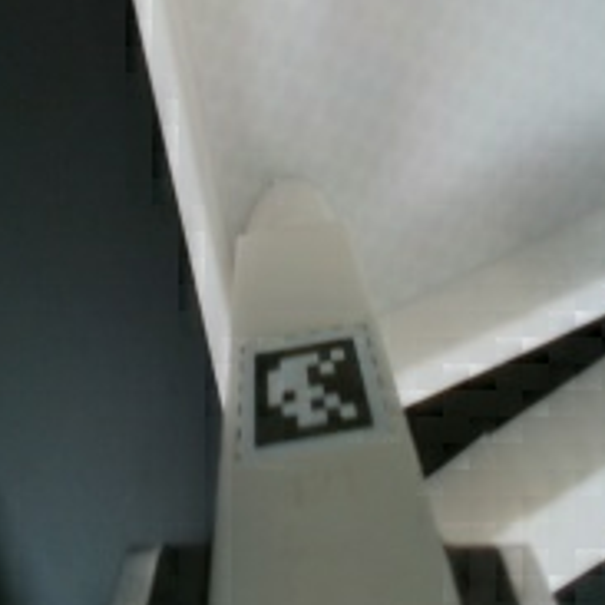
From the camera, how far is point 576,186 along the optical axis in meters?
0.176

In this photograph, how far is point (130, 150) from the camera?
16.6 centimetres

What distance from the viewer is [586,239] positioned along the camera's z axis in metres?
0.176

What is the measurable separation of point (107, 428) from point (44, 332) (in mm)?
28

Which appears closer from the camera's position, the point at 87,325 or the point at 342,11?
the point at 342,11

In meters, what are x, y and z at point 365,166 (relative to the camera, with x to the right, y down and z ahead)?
(0.020, -0.024, 0.166)

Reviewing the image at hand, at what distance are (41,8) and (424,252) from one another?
0.126m

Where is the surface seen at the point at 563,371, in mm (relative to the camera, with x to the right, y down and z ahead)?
(94, 14, 191)

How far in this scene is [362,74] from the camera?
0.162m

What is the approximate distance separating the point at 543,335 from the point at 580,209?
0.097 ft

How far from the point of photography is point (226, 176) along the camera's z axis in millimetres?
161

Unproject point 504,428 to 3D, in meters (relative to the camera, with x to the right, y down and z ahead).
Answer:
(0.074, 0.026, 0.194)

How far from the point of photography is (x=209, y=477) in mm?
194

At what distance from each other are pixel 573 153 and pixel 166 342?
141 millimetres

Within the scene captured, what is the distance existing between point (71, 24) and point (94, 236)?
38mm

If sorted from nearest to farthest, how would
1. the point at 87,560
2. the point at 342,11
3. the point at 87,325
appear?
the point at 342,11, the point at 87,325, the point at 87,560

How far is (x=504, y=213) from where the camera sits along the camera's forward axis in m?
0.177

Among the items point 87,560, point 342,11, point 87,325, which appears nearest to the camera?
point 342,11

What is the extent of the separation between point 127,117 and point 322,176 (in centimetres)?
6.3

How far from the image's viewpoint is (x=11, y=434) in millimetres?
186

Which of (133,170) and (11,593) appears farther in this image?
(11,593)

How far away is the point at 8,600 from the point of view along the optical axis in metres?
0.201

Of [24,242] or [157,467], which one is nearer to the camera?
[24,242]
